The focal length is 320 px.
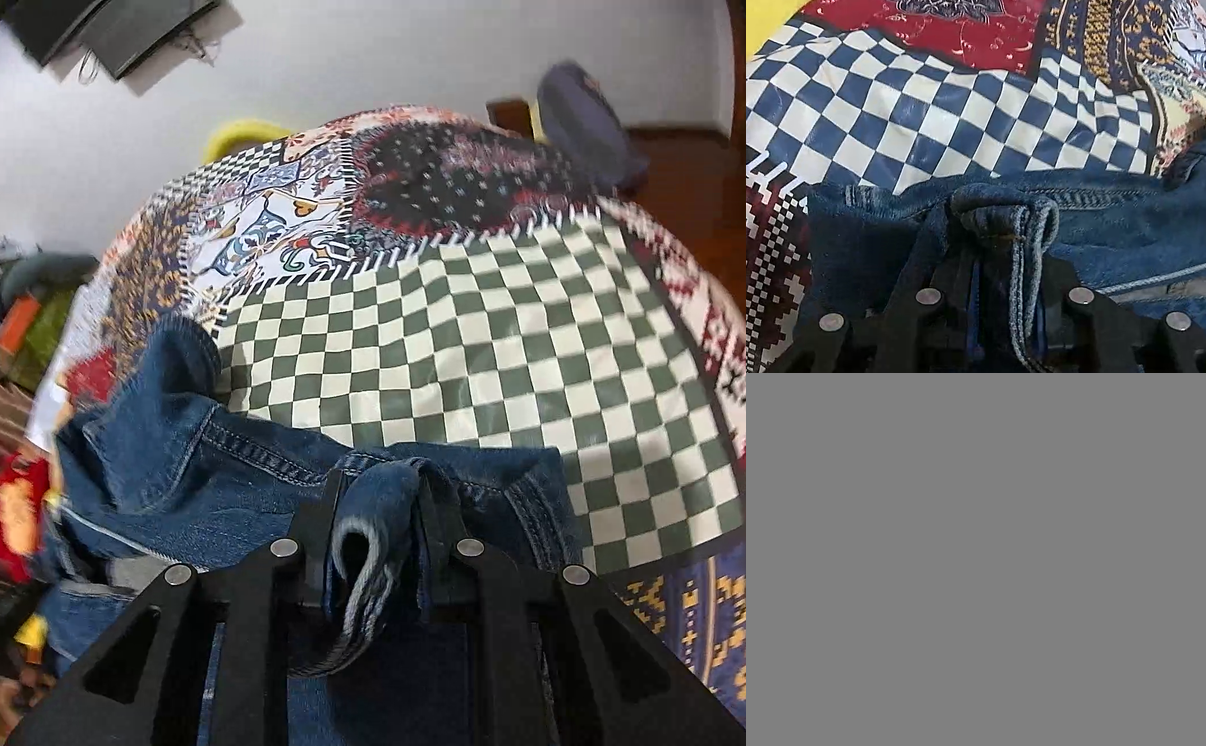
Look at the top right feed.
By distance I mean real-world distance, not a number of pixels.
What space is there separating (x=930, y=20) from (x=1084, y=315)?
19.1 cm

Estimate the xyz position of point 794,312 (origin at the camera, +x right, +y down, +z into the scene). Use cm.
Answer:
(-8.2, 5.8, 11.8)

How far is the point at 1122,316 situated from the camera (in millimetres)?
69

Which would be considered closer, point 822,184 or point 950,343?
point 950,343

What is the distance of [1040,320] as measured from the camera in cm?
7.3

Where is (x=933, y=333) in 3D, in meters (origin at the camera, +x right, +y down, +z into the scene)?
(-0.011, 0.035, 0.070)

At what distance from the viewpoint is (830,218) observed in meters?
0.111

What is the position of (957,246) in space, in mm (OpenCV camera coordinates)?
(-6, 19, 101)

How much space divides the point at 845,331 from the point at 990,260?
47mm

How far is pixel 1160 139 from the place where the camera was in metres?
0.170

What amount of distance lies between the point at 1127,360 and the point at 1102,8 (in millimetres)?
307

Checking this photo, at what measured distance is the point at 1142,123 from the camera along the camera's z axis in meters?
0.169

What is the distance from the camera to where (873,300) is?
0.107m

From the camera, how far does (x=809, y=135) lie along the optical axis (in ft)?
0.391

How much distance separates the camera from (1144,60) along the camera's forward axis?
0.246m

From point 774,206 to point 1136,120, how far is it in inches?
7.69

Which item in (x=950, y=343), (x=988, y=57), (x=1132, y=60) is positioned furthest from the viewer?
(x=1132, y=60)

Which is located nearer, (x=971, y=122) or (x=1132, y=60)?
(x=971, y=122)

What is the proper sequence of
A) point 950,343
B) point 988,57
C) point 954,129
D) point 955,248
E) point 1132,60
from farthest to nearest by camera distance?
1. point 1132,60
2. point 988,57
3. point 954,129
4. point 955,248
5. point 950,343

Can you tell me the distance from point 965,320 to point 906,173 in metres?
0.078

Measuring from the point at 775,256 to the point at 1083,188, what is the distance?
14.8 centimetres

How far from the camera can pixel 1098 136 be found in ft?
0.530

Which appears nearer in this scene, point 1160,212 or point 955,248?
point 955,248
